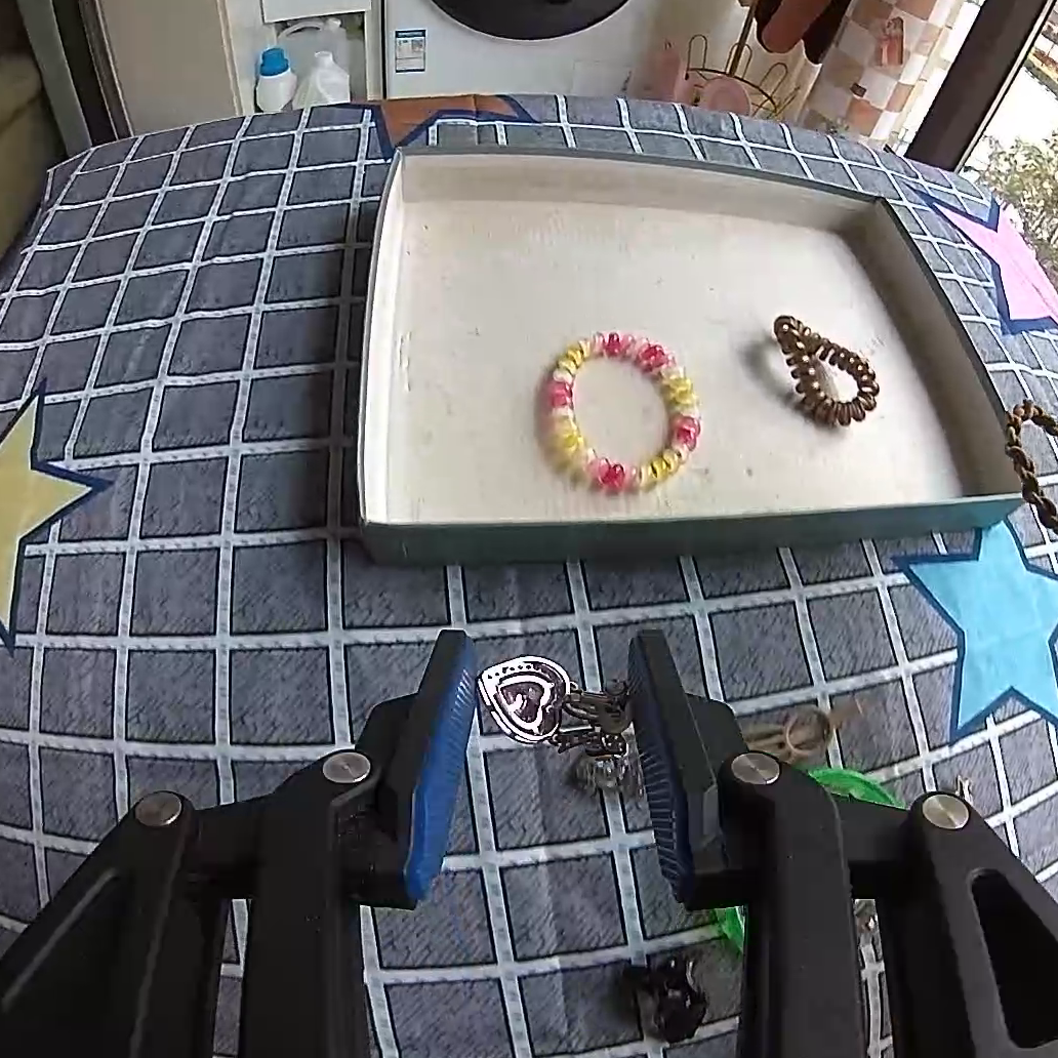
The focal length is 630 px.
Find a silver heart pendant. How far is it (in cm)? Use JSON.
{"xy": [525, 693], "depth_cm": 12.6}
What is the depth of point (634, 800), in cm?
19.2
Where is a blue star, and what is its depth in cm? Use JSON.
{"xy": [1004, 606], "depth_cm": 24.3}
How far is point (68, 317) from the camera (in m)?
0.256
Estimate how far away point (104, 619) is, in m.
0.194
